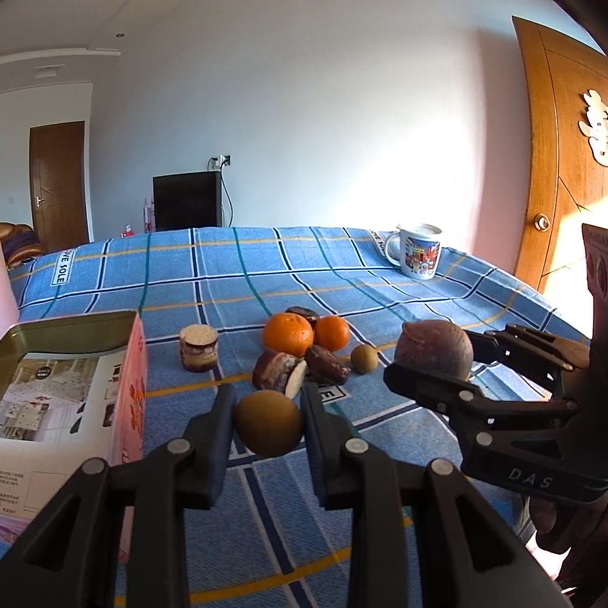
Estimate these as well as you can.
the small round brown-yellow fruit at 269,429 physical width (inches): 1.1
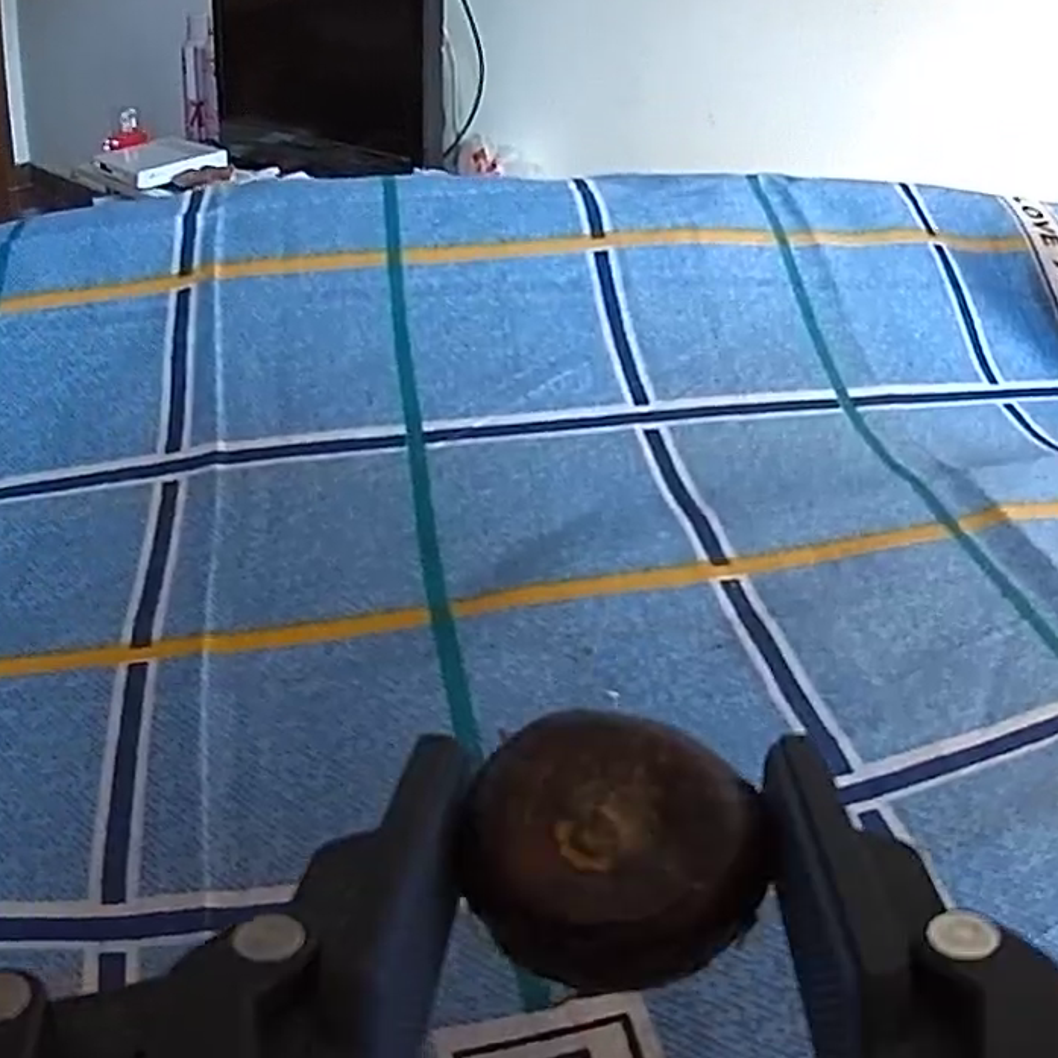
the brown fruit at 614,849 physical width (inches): 1.4
